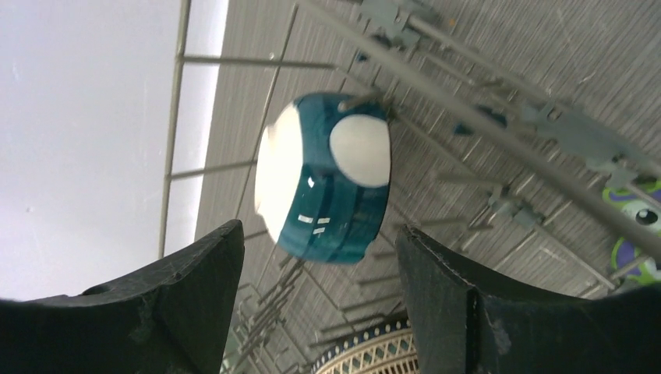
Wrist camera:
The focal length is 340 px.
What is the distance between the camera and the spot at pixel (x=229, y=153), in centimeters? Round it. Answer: 50
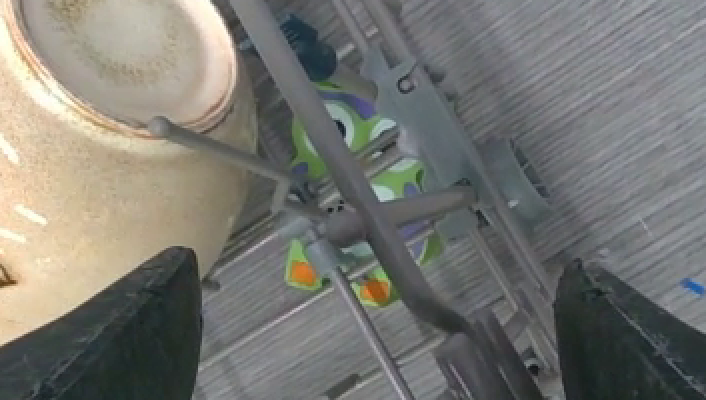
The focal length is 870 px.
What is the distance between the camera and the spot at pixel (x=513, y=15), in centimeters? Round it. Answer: 27
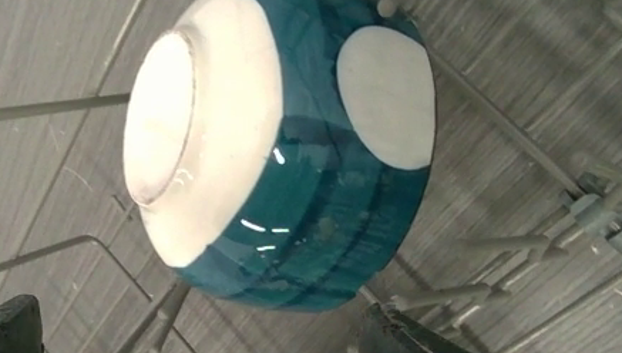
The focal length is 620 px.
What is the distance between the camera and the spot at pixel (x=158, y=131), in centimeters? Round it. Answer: 19
